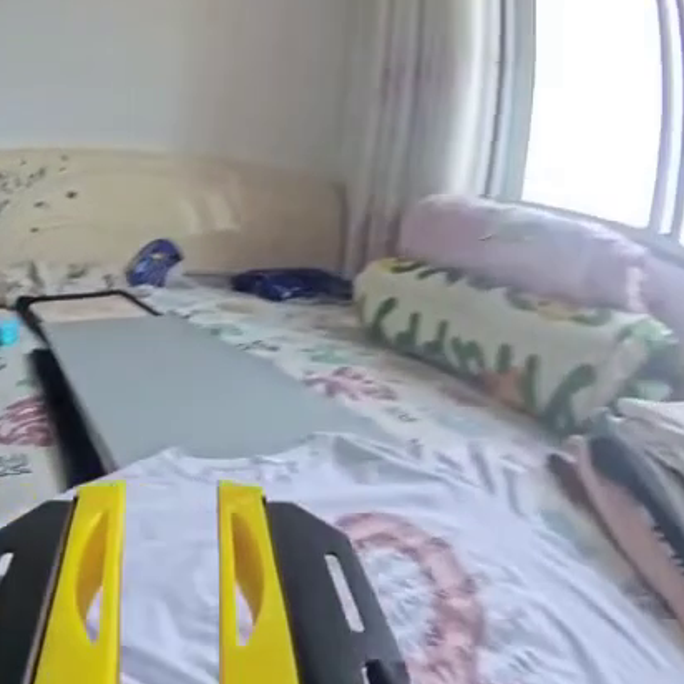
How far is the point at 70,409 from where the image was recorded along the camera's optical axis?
0.933m

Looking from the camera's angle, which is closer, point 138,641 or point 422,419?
point 138,641

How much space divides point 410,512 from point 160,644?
20.34 inches

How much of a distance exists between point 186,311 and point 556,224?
1.675 metres

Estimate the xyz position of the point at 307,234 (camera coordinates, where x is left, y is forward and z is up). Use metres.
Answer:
(0.229, 3.640, 0.818)

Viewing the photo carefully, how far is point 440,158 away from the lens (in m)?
2.824

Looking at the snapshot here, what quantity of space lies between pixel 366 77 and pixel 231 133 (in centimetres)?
112.0

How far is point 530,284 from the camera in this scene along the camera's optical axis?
1.861 m

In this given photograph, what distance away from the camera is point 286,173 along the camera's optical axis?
3.507 m

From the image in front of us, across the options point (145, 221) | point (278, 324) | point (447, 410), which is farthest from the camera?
point (145, 221)

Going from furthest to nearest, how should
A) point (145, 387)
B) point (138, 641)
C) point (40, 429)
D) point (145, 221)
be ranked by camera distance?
point (145, 221) > point (145, 387) > point (40, 429) > point (138, 641)

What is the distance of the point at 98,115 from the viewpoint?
2.654 m

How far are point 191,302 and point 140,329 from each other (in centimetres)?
65.3

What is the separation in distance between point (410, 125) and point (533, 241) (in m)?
1.535

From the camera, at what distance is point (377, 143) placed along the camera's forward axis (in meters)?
3.305

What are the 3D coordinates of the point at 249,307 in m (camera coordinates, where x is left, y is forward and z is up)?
(0.481, 2.507, 0.188)

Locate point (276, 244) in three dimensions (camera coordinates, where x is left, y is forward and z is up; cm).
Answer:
(45.1, 348.1, 72.0)

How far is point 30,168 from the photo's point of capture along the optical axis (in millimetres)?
2412

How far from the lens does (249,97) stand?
10.649 ft

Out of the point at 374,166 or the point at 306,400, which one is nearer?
the point at 306,400

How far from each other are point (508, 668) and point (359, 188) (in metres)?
3.377

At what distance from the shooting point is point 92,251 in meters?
2.670

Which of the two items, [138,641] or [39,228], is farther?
[39,228]
